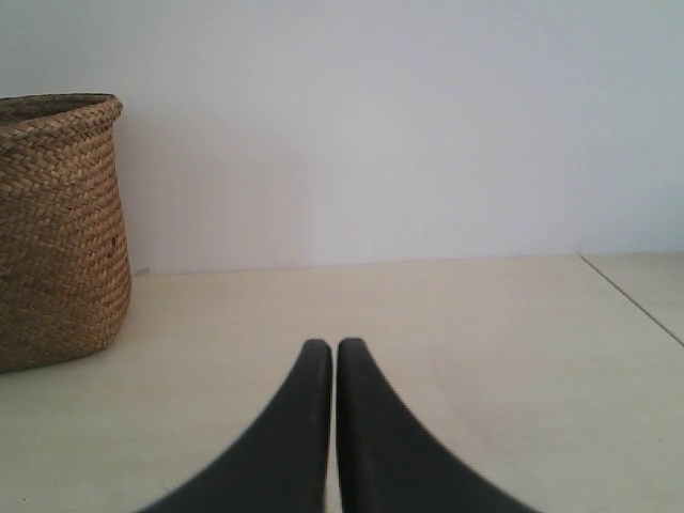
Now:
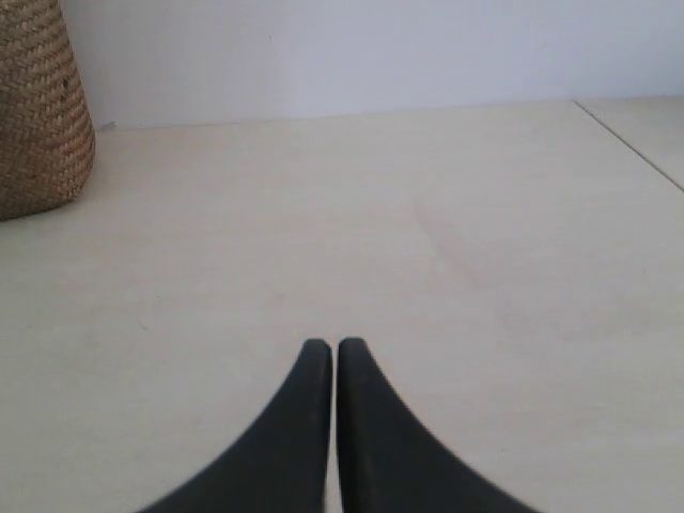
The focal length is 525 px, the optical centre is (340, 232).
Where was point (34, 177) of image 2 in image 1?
[75, 327]
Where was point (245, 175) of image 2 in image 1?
[268, 323]
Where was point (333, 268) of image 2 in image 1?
hidden
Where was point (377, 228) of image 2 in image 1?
[394, 382]
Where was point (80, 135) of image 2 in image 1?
[120, 286]
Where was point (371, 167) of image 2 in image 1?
[387, 317]
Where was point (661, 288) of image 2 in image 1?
[675, 456]
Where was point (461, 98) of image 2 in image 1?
[471, 250]
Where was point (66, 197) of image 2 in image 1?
[101, 345]
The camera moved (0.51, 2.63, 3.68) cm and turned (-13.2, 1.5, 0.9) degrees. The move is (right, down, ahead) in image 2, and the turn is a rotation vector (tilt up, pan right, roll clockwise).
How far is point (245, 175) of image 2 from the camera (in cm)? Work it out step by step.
Same point in image 1: (268, 323)
Lens distortion: small
Corrected for the turn = (268, 323) rotated by (13.2, -1.5, -0.9) degrees = (255, 202)
Disparity in y = 202 − 175 = 27 px
Pixels from centre = 202 − 232 = -30 px
Depth = (focal length × move down − pixels from centre × move ahead) ÷ disparity = (525 × 2.63 − (-30) × 3.68) ÷ 27 = (1380.75 − (-110.4)) ÷ 27 = 1491.15 ÷ 27 = 55.2 cm
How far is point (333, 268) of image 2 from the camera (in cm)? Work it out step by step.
Same point in image 1: hidden, so can't triangulate
Estimated depth ≈ 42.0 cm
